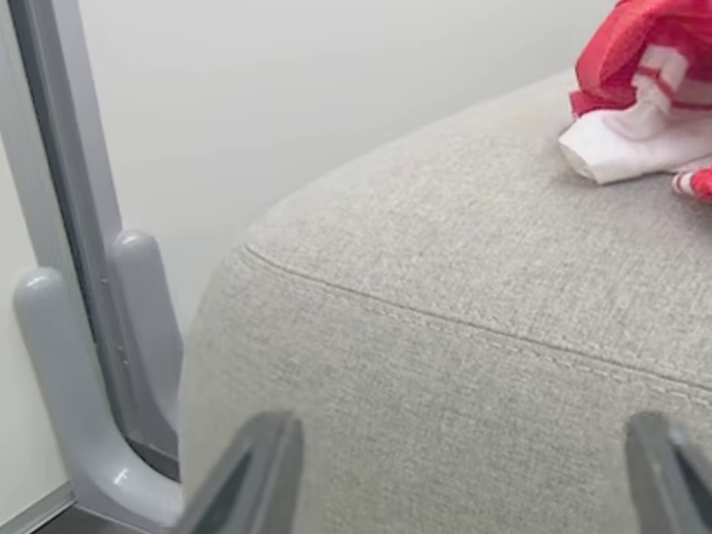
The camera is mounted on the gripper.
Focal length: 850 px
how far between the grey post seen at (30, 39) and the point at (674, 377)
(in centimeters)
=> 49.6 cm
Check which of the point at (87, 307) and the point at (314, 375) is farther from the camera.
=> The point at (87, 307)
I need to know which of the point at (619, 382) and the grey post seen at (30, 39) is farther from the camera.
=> The grey post seen at (30, 39)
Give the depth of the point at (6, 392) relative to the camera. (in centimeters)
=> 62.4 cm
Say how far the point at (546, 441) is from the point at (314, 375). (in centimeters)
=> 10.7 cm
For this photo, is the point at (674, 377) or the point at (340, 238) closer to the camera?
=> The point at (674, 377)
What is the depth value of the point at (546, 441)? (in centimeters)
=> 27.9 cm
